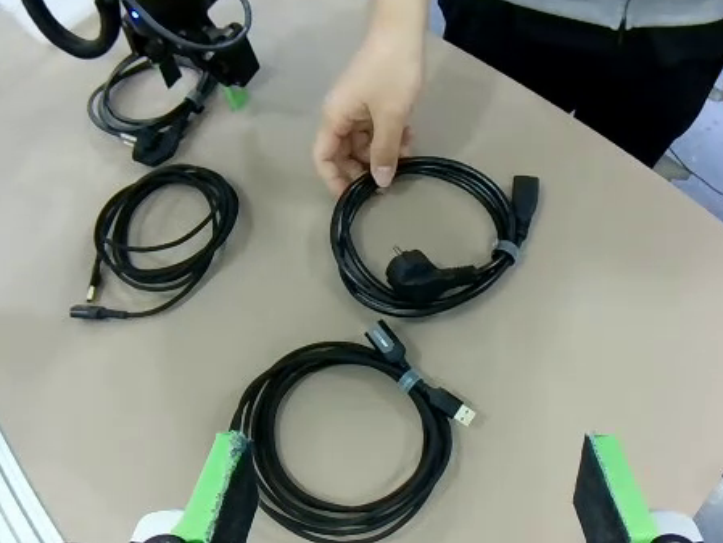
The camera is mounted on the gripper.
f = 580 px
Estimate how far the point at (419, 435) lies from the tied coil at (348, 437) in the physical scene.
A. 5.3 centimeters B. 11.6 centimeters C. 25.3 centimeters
A

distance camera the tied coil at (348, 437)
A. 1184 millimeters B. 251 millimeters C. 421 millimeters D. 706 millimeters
C

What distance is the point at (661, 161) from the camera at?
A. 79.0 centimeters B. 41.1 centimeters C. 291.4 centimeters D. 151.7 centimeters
D

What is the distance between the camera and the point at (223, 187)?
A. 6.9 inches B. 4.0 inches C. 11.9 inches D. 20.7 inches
D

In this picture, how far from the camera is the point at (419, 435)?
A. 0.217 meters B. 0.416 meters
B

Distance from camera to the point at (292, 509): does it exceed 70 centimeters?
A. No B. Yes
A

